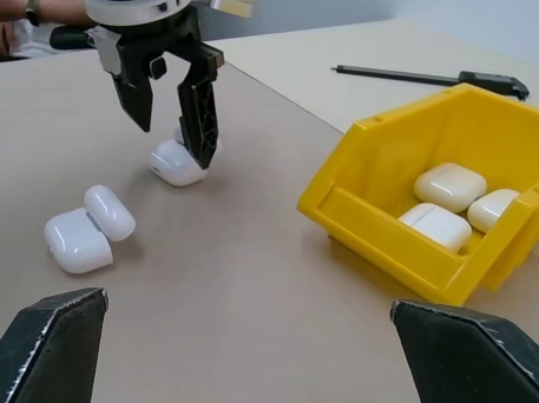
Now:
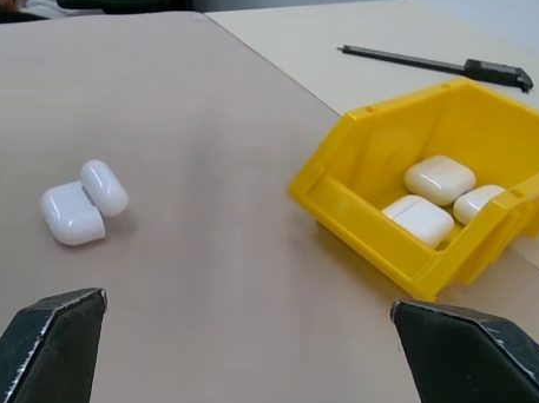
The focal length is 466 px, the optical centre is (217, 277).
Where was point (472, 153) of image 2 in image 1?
[481, 158]
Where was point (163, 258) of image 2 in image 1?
[173, 282]
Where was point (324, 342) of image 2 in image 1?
[350, 359]
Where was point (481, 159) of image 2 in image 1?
[490, 164]
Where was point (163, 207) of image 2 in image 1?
[170, 231]
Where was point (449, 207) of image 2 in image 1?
[464, 213]
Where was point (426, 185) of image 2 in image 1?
[437, 193]
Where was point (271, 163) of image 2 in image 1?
[277, 181]
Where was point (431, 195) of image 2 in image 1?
[443, 202]
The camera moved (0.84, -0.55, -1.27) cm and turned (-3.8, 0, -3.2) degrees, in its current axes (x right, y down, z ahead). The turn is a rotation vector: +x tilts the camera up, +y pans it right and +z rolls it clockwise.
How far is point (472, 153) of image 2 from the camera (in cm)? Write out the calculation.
In image 1: (481, 158)
Lens distortion: small
Corrected for the turn = (481, 158) rotated by (3.8, 0, 3.2) degrees = (493, 140)
Shift in x = 493 - 472 = 21 px
Pixels from centre = 493 - 217 = 276 px
Depth = (focal length * move right - pixels from centre * move ahead) / shift = (466 * 0.84 - 276 * (-1.27)) / 21 = (391.44 - (-350.52)) / 21 = 741.96 / 21 = 35.3 cm
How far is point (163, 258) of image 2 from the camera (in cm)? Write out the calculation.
In image 1: (173, 282)
Lens distortion: small
Corrected for the turn = (173, 282) rotated by (3.8, 0, 3.2) degrees = (174, 249)
Shift in x = 174 - 163 = 11 px
Pixels from centre = 174 - 217 = -43 px
Depth = (focal length * move right - pixels from centre * move ahead) / shift = (466 * 0.84 - (-43) * (-1.27)) / 11 = (391.44 - 54.61) / 11 = 336.83 / 11 = 30.6 cm
